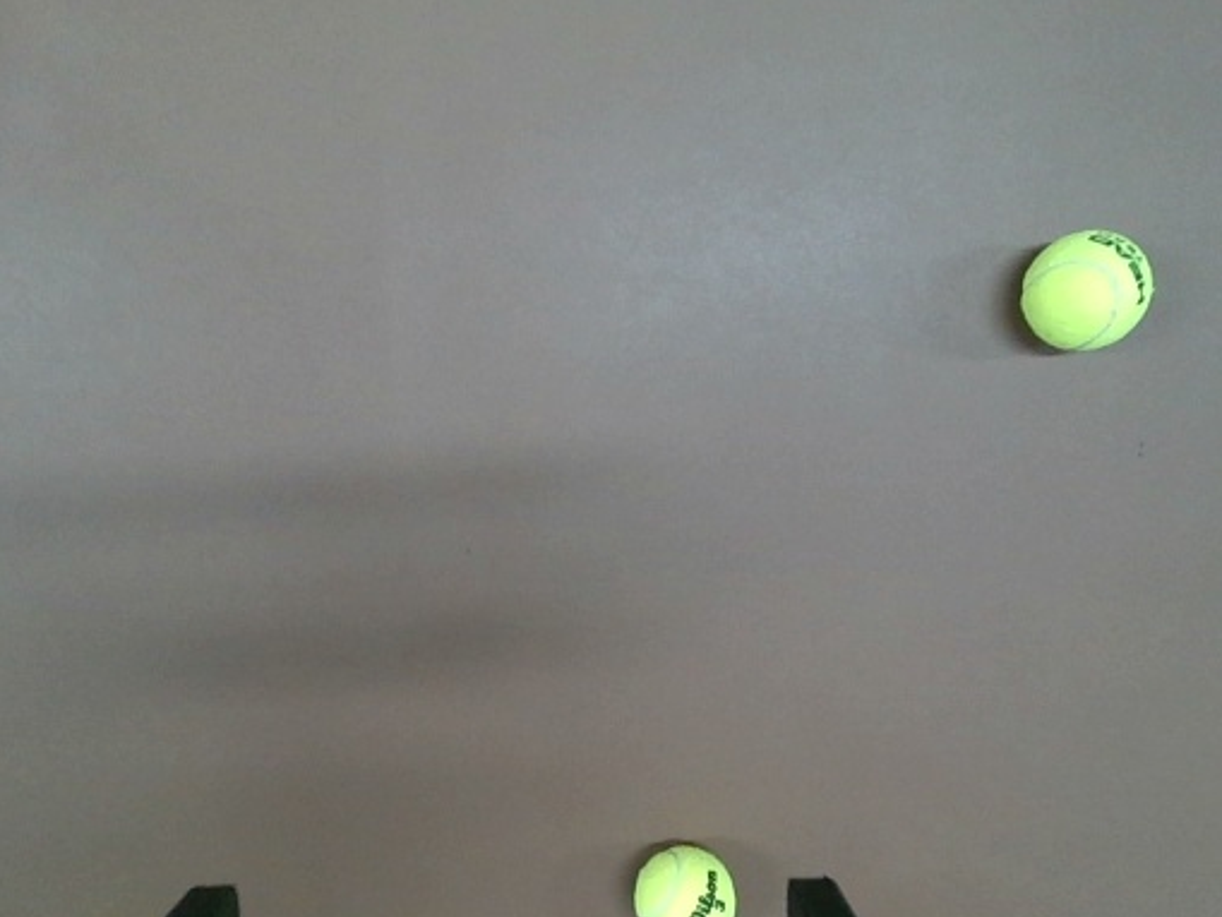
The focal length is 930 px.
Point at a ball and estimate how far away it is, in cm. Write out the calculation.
Location: (1086, 294)
Endpoints: (1087, 231), (1087, 349)
Apparent span = 349 - 231 = 118 px
Real span ≈ 6.4 cm
Distance from the camera = focal length · real span / apparent span = 930 · 6.4 / 118 = 50.4 cm
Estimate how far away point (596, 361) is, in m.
0.579
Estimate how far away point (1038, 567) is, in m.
0.601
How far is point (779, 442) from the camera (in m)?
0.587
